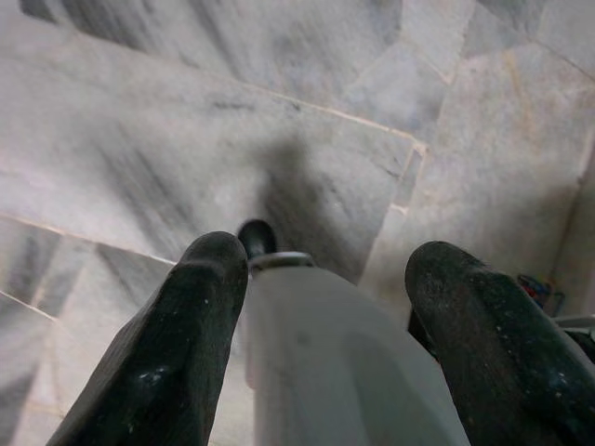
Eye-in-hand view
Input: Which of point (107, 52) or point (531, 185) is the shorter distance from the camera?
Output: Point (107, 52) is nearer the lens.
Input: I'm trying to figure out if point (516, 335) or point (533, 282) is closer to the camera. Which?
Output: That's point (516, 335).
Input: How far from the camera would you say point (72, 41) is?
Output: About 60.2 centimetres from the camera.
